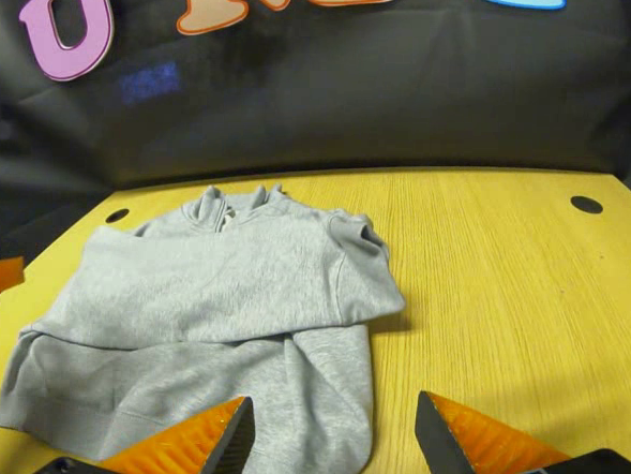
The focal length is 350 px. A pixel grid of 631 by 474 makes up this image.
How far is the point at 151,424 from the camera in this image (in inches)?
8.23

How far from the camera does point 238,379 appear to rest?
25.1 cm

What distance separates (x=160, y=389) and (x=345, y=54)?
1.806 ft

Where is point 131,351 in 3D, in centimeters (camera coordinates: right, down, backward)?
(-18.1, 12.2, -28.2)

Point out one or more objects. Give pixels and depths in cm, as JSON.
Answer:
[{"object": "table", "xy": [552, 294], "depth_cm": 27.9}]

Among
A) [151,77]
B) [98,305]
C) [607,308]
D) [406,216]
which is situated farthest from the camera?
[151,77]

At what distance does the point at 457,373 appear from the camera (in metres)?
0.23

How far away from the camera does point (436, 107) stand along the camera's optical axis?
1.636 ft

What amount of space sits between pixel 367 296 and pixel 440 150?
1.310 feet

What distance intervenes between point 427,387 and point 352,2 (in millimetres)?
572

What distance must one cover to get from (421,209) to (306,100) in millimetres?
280

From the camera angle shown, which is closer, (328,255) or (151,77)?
(328,255)

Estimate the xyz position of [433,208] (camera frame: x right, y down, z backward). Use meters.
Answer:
(0.162, -0.046, -0.455)

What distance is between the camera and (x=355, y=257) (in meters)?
0.28

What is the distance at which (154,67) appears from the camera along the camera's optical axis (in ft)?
1.67

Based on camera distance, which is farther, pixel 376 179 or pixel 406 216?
pixel 376 179

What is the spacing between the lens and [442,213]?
17.22 inches

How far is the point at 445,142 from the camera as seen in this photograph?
1.753ft
